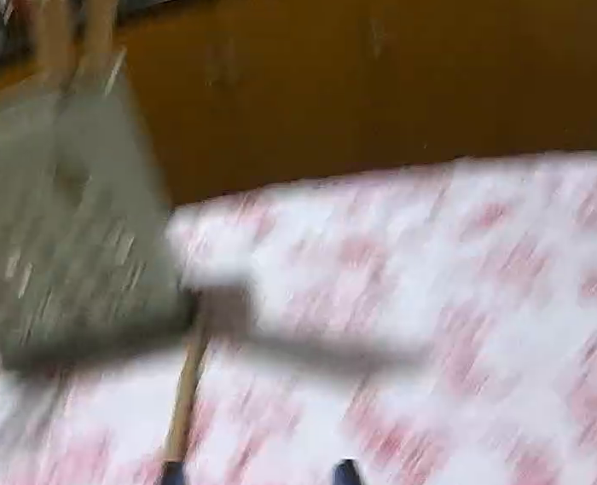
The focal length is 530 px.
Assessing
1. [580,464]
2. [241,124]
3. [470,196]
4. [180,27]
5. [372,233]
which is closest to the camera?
[580,464]

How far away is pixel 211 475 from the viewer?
7.94 inches

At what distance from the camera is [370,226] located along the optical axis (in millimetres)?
347

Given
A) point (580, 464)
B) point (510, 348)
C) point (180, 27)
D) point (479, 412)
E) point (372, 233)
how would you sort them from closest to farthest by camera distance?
1. point (580, 464)
2. point (479, 412)
3. point (510, 348)
4. point (372, 233)
5. point (180, 27)

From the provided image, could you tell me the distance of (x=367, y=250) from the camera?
0.324 m

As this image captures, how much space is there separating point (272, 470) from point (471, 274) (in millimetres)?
163

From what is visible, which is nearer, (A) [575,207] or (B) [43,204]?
(B) [43,204]

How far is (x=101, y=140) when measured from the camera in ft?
0.698

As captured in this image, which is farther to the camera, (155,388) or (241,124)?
(241,124)

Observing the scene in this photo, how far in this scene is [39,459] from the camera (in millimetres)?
219

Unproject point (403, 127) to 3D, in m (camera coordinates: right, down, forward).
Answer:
(0.298, -0.334, 1.453)

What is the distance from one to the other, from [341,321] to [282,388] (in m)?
0.052

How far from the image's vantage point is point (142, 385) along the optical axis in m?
0.254

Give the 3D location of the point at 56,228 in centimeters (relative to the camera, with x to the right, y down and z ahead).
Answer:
(-11.4, -1.1, 23.2)

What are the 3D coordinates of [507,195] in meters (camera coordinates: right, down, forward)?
(0.151, -0.039, 0.361)

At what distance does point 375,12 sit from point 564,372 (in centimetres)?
125.0

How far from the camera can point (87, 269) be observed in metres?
0.248

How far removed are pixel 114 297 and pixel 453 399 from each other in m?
0.175

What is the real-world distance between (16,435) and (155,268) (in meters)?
0.118

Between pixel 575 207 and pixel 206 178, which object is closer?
pixel 575 207

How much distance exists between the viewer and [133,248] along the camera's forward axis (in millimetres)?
248

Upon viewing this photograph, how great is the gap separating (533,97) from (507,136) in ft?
0.494

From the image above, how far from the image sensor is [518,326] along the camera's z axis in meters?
0.250
